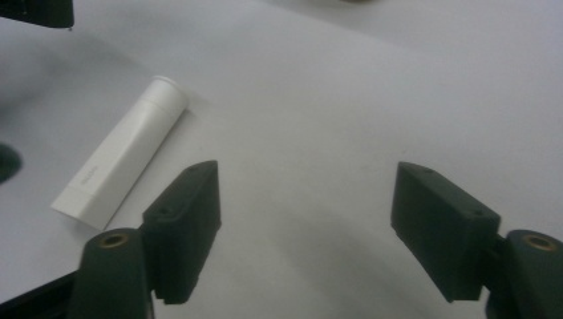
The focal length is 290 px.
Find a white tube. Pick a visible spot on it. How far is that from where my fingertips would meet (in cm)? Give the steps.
Where the fingertips would meet: pixel (303, 181), depth ≈ 11.2 cm
White tube: pixel (88, 201), depth ≈ 13.4 cm
Forward = object depth - fingertip depth = 13.4 - 11.2 = 2.2 cm
Right of the fingertips ≈ -9.9 cm
Down from the fingertips ≈ 1.1 cm
Total distance = √(forward² + right² + down²) = √(2.2² + (-9.9)² + 1.1²) = 10.2 cm
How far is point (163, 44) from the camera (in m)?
0.237
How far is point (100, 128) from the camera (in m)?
0.191
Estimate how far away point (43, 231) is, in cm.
15.1
